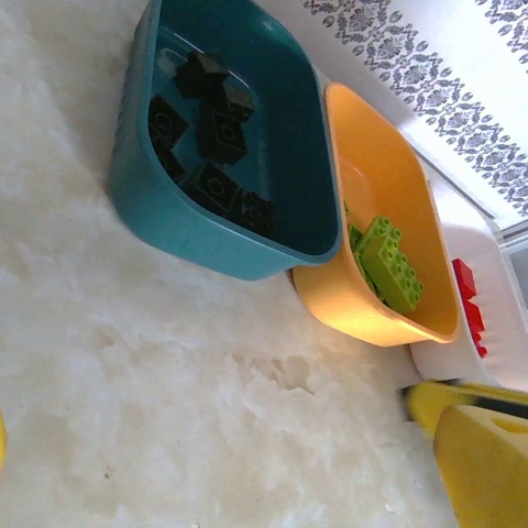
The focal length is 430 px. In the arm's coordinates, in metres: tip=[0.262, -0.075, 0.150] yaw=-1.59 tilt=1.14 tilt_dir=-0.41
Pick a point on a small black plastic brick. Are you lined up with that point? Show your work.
Small black plastic brick: pixel (202, 72)
Spot straight below the gripper: (17, 473)
Gap right in the image ≈ 0.061 m
Gap up in the image ≈ 0.285 m
Image right, in the arm's axes = (cos(yaw), sin(yaw)) = (cos(-1.59), sin(-1.59)) = (-0.019, -1.000)
Image up, in the arm's axes = (-sin(yaw), cos(yaw)) = (1.000, -0.019)
Move = gap right × image right + gap up × image up = 0.061 × (-0.019, -1.000) + 0.285 × (1.000, -0.019) = (0.284, -0.066) m
New position = tip + move = (0.262, -0.075) + (0.284, -0.066) = (0.546, -0.141) m
Distance to move = √(0.284² + (-0.066)²) = 0.292 m
Lined up (within 0.02 m)? 0.292 ≥ 0.02, so no
